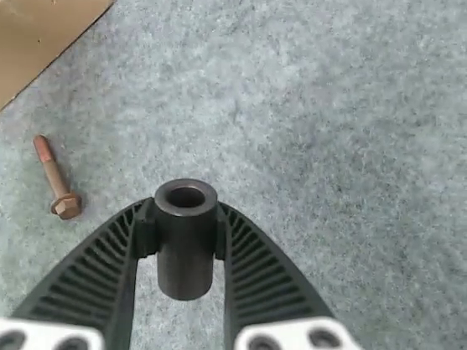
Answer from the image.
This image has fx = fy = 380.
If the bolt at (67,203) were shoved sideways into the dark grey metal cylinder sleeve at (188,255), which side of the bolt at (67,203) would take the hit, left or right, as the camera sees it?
right
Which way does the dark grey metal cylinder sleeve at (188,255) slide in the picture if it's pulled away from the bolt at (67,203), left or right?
right
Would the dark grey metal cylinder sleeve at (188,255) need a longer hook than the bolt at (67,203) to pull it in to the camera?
no
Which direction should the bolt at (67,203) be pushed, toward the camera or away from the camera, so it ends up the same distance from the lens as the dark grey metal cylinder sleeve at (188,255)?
toward the camera
